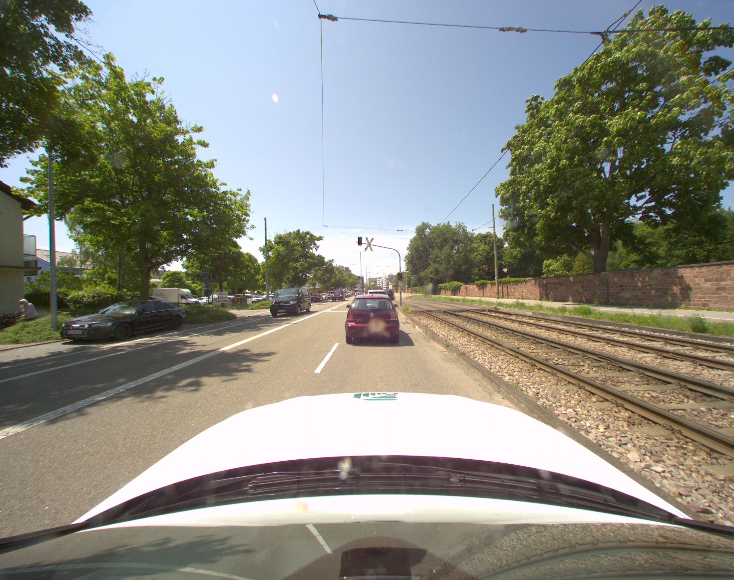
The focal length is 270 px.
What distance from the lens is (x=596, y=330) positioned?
9721 mm

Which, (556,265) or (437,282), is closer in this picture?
(437,282)

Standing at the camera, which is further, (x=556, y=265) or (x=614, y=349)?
(x=556, y=265)

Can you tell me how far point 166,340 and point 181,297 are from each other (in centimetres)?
4387

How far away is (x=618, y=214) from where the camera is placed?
1722 cm

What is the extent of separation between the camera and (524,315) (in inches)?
570

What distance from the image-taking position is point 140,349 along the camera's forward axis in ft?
27.3

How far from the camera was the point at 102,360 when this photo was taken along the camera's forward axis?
685cm

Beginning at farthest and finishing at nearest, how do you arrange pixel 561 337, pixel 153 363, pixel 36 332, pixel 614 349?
pixel 36 332 → pixel 561 337 → pixel 614 349 → pixel 153 363

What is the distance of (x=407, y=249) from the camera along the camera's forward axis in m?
70.1

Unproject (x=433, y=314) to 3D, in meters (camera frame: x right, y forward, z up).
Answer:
(3.57, 15.86, -1.50)

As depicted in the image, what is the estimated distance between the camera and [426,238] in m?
67.9

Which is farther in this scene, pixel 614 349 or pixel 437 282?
pixel 437 282

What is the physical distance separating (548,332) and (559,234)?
14.4 m

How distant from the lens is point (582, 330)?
981 centimetres

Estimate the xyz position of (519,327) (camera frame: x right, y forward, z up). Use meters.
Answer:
(5.70, 10.63, -1.50)

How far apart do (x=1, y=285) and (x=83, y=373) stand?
1589 centimetres

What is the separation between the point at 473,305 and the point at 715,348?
17.1m

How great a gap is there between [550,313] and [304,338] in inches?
469

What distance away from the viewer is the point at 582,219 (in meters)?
16.4

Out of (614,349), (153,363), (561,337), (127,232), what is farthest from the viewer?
(127,232)

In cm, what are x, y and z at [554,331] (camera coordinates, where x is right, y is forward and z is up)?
(644, 969, -149)

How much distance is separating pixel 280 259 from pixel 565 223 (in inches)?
1204
